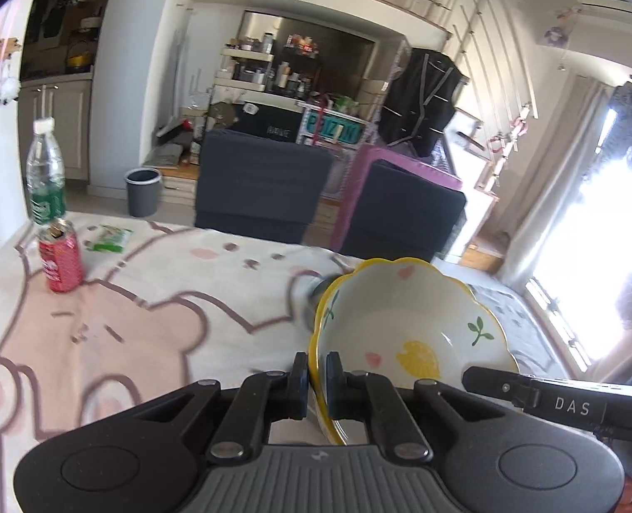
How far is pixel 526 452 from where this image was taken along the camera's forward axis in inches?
1.85

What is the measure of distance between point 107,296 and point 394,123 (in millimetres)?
1858

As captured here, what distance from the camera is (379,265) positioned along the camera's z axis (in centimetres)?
18.9

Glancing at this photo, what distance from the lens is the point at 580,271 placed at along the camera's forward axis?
207.1 centimetres

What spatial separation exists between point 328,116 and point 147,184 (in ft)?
3.947

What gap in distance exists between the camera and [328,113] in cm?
181.9

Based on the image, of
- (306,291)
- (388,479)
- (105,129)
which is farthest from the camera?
(105,129)

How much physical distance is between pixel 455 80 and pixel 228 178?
165.8 centimetres

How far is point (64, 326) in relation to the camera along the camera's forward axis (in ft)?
1.012

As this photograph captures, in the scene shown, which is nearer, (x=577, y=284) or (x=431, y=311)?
(x=431, y=311)

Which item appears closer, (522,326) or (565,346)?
(522,326)

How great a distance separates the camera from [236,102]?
180.2 centimetres

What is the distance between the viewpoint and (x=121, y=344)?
32.6cm

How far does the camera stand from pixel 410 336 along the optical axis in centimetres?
19.4

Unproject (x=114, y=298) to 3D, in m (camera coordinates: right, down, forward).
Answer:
(-0.290, 0.053, 0.377)

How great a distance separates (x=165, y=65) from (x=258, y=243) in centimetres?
195.4

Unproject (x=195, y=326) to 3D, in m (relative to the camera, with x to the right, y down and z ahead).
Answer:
(-0.163, 0.092, 0.390)

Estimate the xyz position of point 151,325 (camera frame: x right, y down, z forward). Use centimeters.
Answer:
(-21.9, 8.7, 36.6)

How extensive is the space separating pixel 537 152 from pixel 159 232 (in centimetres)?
328.8

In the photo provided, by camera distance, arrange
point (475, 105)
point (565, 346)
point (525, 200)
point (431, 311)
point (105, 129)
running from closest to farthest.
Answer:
point (431, 311), point (105, 129), point (475, 105), point (565, 346), point (525, 200)

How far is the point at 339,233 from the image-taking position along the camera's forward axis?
1956 millimetres

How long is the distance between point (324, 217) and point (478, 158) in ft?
4.096
